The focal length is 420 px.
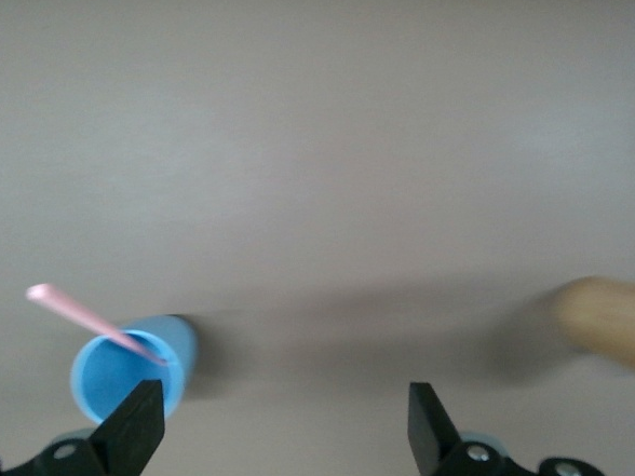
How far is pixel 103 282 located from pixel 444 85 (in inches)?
15.37

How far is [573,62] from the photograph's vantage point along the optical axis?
0.420m

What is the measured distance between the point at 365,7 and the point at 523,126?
0.649 feet

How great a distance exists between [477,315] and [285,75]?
311 millimetres

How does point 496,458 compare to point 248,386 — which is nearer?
point 496,458

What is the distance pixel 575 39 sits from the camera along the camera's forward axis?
1.372 ft

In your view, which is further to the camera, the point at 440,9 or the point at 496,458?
the point at 440,9

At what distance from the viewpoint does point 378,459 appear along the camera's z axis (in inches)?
17.13

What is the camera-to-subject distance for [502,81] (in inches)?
16.44

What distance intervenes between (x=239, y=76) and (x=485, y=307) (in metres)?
0.340

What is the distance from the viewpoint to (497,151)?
0.422 m

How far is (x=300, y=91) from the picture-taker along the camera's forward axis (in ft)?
1.341

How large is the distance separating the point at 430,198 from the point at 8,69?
425 mm

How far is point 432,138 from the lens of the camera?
0.418 m

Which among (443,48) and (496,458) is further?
(443,48)

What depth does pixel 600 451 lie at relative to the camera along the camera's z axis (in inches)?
17.60

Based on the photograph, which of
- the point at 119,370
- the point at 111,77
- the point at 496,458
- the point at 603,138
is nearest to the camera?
the point at 496,458

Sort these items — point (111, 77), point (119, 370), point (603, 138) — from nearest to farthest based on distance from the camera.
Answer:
point (119, 370), point (111, 77), point (603, 138)

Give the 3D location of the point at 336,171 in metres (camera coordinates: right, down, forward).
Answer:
(0.019, -0.066, 0.415)

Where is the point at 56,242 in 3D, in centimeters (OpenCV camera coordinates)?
(-25.5, 0.4, 40.6)

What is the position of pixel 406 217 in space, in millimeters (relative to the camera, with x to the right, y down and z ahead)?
(90, -21, 421)

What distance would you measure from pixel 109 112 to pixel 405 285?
1.105ft

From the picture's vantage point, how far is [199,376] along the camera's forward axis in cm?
42.0
